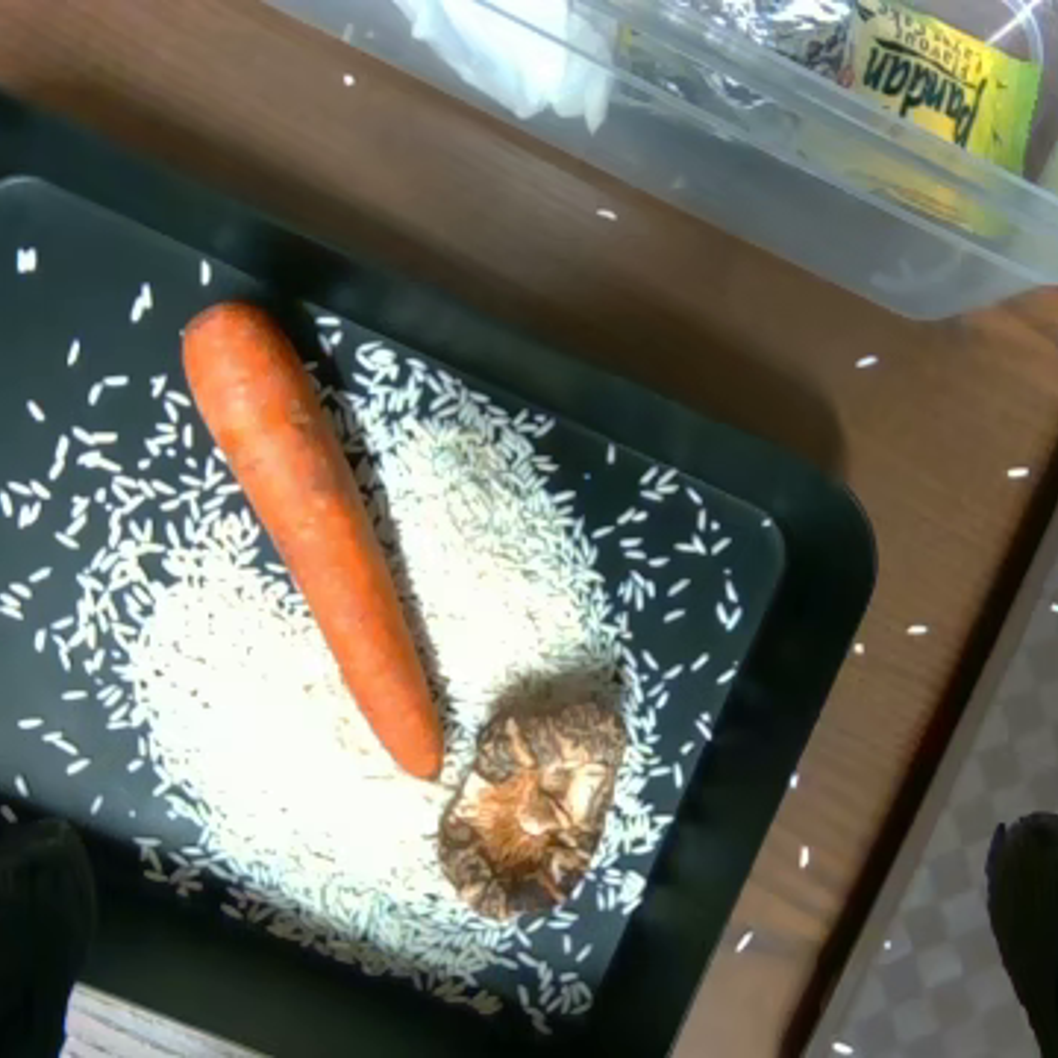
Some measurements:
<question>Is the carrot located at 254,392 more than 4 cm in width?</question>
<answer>No.</answer>
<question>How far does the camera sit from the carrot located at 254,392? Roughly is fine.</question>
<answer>24 cm.</answer>
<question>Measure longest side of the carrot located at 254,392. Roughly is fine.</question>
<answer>13 cm.</answer>
